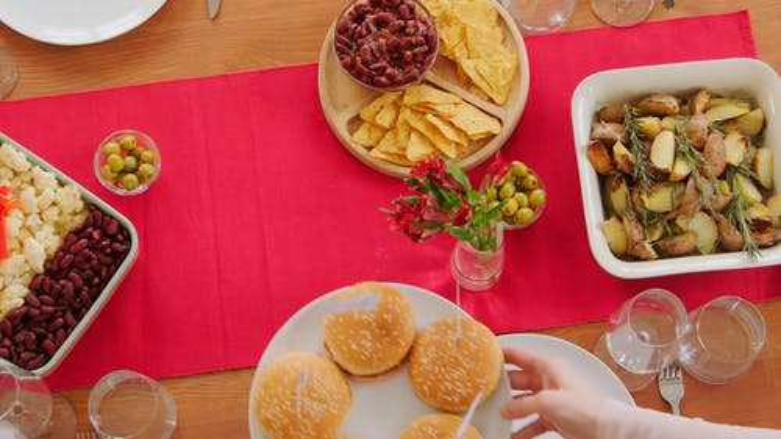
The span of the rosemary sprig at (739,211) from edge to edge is 0.02 m.
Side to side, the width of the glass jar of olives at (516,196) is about 0.07 m.
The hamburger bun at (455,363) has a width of 0.10 m.
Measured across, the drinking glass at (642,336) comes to 0.09 m.
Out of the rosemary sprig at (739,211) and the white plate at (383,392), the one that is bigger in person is the white plate.
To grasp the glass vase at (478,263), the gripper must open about 0.06 m.
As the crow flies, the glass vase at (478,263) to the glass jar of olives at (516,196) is 0.09 m.
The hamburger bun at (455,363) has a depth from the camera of 1.30 m.
